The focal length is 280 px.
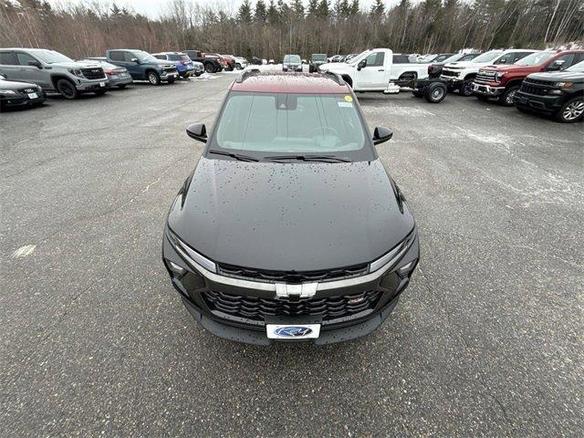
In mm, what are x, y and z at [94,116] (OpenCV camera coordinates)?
(-6532, -3394, 9250)

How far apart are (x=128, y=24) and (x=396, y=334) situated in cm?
4549

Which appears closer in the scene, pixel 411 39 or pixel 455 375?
pixel 455 375

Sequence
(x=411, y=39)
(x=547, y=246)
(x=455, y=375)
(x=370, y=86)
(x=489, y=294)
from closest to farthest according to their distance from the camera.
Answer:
(x=455, y=375)
(x=489, y=294)
(x=547, y=246)
(x=370, y=86)
(x=411, y=39)

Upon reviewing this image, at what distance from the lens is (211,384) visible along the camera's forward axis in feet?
5.97

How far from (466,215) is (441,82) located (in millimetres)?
10455

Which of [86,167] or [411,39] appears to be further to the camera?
[411,39]

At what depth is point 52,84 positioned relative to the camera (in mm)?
11219

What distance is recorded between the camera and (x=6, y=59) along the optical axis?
10.9 meters

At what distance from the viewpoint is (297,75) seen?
361cm

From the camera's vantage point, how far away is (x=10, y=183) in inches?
181

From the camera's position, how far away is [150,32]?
35531 millimetres

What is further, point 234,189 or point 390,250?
point 234,189

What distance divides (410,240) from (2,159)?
7.73 m

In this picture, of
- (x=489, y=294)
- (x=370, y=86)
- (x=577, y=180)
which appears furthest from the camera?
(x=370, y=86)

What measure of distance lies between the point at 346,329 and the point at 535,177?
5402 mm

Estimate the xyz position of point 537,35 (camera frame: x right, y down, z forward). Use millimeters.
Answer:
(36261, -27112, 41250)

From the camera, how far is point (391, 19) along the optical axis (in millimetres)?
52719

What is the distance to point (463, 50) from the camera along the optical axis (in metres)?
43.8

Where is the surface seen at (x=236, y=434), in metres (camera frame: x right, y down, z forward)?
(-0.31, 1.23, 1.59)

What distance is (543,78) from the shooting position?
8.23 m

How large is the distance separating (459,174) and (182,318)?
512 cm

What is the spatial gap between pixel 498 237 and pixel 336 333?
2789 millimetres
